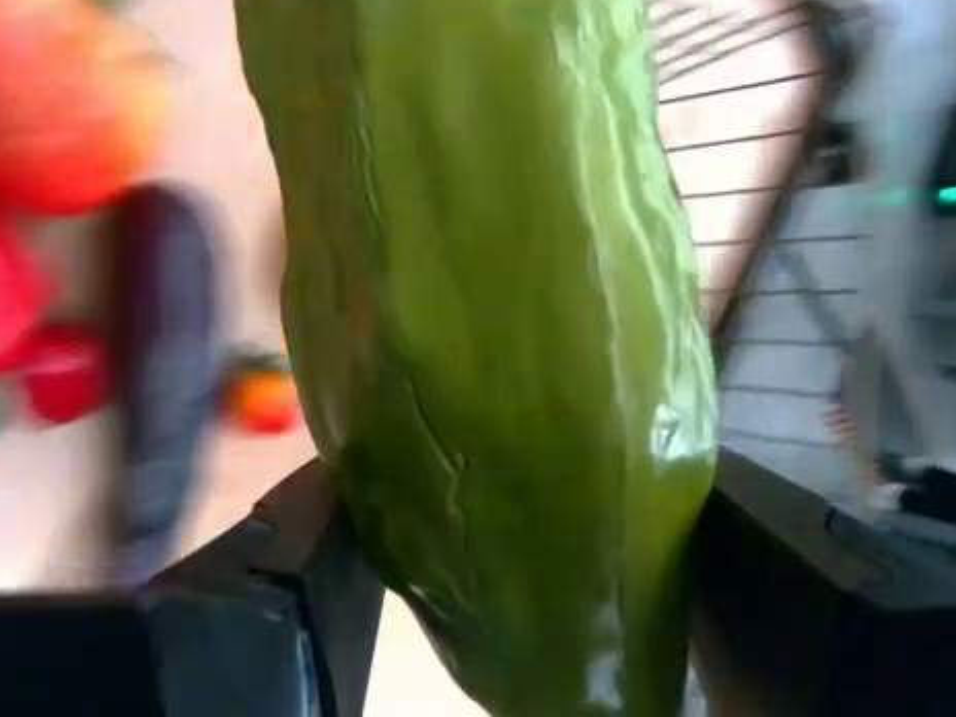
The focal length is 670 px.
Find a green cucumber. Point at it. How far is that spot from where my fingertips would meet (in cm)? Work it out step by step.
Where the fingertips would meet: pixel (509, 460), depth ~ 10.9 cm
Green cucumber: pixel (466, 285), depth ~ 6.6 cm
Forward = object depth - fingertip depth = 6.6 - 10.9 = -4.3 cm
Right of the fingertips ~ -0.8 cm
Down from the fingertips ~ -2.4 cm
Distance = sqrt(forward**2 + right**2 + down**2) = sqrt((-4.3)**2 + (-0.8)**2 + (-2.4)**2) = 5.0 cm
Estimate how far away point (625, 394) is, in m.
0.066
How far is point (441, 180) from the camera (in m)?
0.065
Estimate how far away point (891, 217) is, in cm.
259.3
